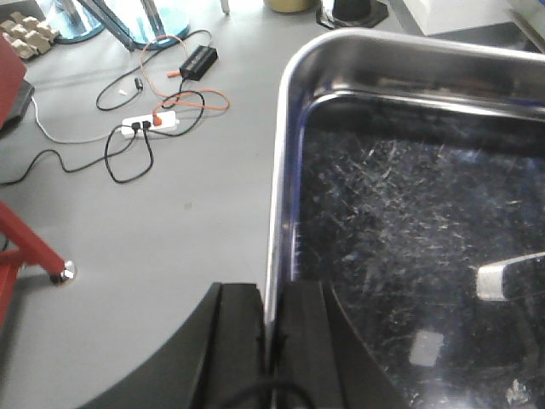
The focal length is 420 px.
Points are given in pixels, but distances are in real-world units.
1. Let me check the distance from the point at (226, 216) to the point at (307, 253). A rough figure will do.
Around 1.25 m
2. what is distance of the point at (146, 234) to the camera
A rough figure will do.
Around 1.38 m
3. At what distance from the camera does the point at (394, 269) appear? A rough figure will do.
Around 0.18 m
4. Please tell me the depth of the point at (226, 216) as seen from the camera. A rough figure will do.
Around 1.40 m
